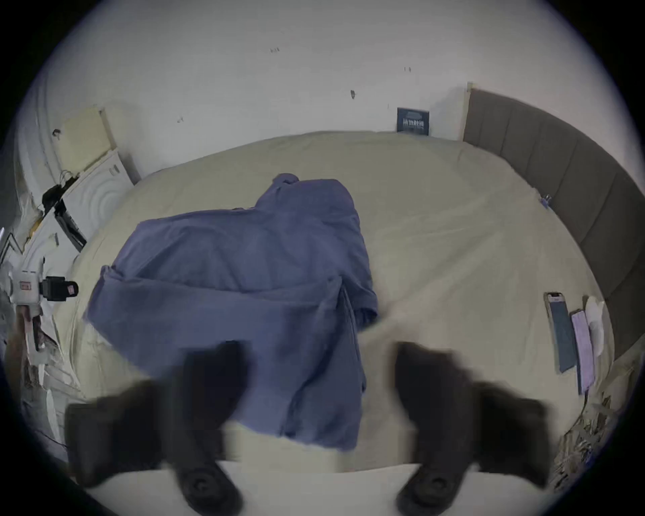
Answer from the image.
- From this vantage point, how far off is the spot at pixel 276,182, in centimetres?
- About 32.5 cm
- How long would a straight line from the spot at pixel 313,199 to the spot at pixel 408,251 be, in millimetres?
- About 165 mm
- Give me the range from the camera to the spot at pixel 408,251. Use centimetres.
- About 25.5 cm
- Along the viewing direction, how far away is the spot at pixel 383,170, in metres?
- About 0.416 m
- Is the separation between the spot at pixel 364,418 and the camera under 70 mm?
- No
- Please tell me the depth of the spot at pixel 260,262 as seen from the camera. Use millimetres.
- About 256 mm
